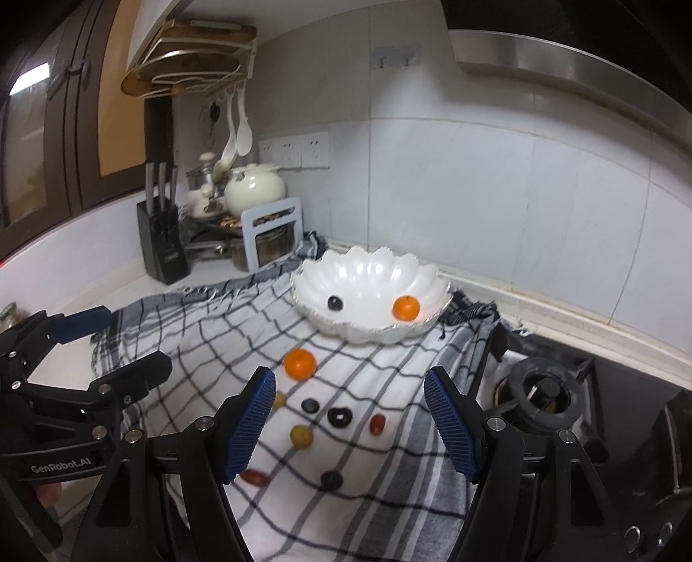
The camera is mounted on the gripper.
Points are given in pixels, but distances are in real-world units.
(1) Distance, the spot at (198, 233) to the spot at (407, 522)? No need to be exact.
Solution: 91 centimetres
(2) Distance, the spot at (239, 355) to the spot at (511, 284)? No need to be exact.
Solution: 52 centimetres
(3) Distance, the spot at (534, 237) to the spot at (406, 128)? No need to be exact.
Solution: 32 centimetres
